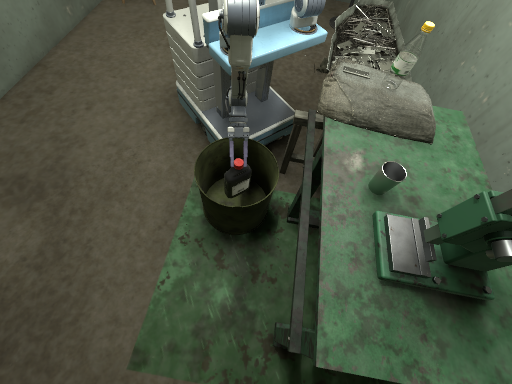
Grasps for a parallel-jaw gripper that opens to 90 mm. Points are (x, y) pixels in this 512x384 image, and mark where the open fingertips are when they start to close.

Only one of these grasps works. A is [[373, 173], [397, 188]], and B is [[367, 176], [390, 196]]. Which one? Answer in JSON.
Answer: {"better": "A", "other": "slips"}

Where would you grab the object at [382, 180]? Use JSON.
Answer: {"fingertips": [[371, 172], [395, 191]]}

